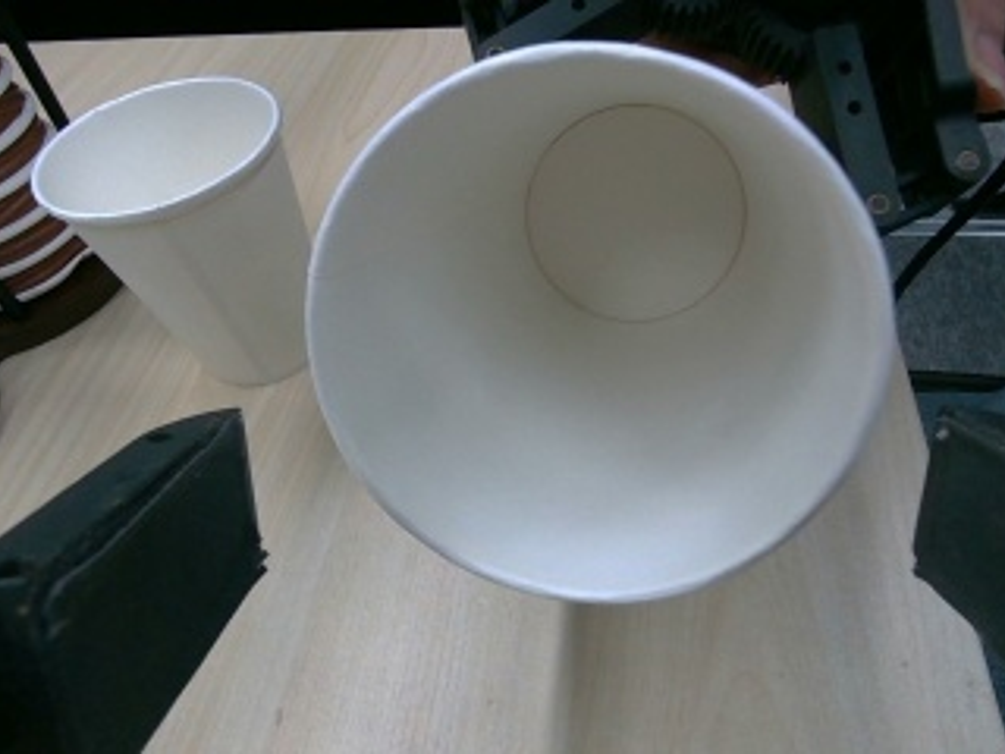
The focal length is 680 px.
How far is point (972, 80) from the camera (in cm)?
14.6
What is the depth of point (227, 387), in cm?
26.4
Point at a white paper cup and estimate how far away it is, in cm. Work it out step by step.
Pixel: (161, 174)
Opposite edges: (138, 293), (282, 149)
Size in the image = √((282 − 138)² + (293 − 149)²) = 204 px
Real size ≈ 6.5 cm
Distance from the camera = focal length × real size / size in the image = 680 × 6.5 / 204 = 21.7 cm
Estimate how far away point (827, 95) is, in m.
0.153
